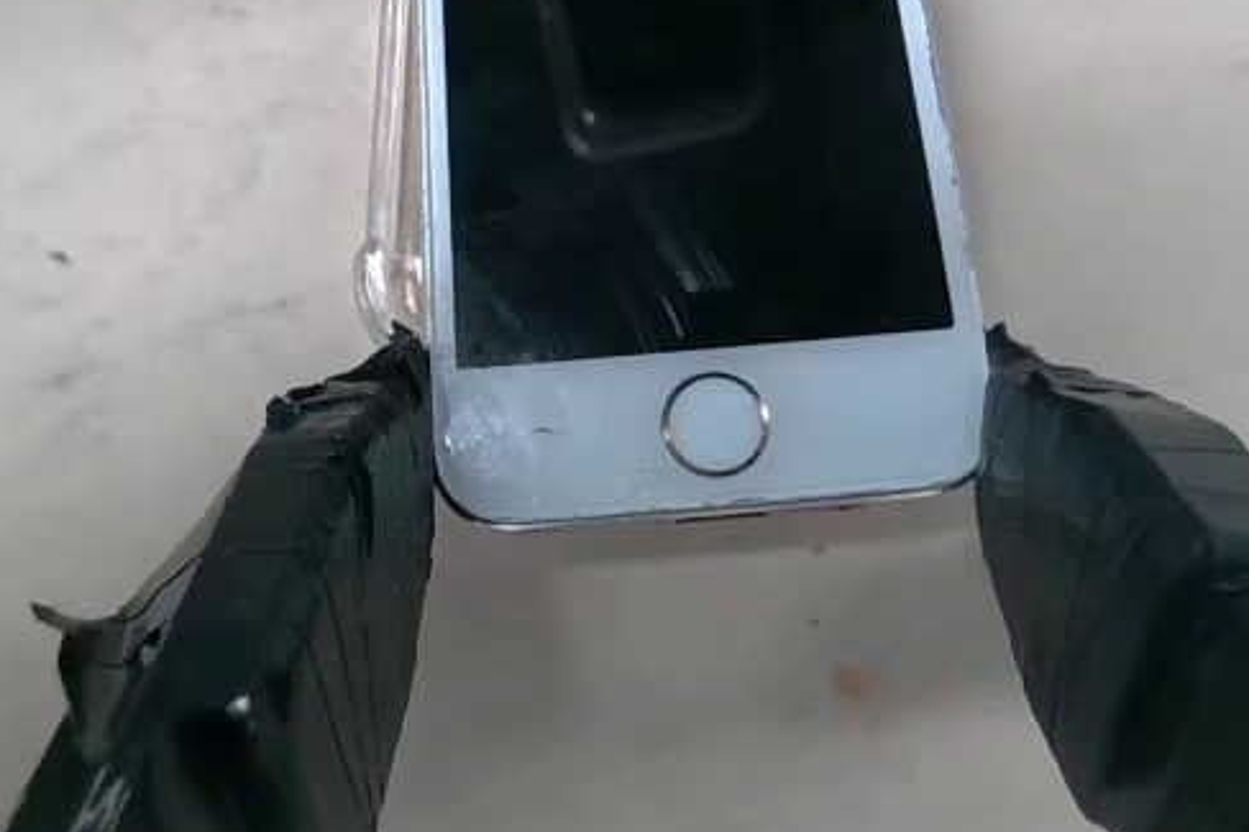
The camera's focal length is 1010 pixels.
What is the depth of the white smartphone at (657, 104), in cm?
10.8
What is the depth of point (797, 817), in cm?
10.6
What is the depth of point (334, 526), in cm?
6.9
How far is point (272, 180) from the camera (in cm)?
11.8
